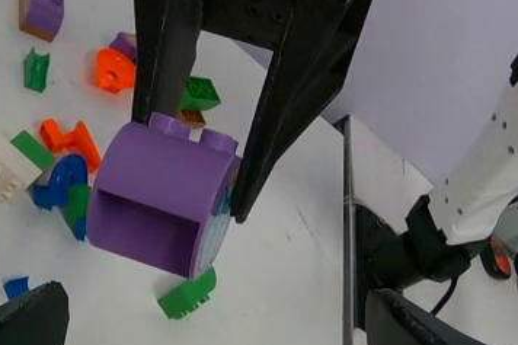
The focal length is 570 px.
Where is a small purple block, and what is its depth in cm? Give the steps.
Position in the image: (41, 5)
Endpoints: (19, 5), (64, 8)
Apparent size = sqrt((64 - 19)^2 + (8 - 5)^2) = 45 px
Real size: about 3.9 cm
Depth = focal length * real size / apparent size = 570 * 3.9 / 45 = 49.4 cm
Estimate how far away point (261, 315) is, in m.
0.551
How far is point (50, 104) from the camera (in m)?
0.496
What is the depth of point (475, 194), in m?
0.535
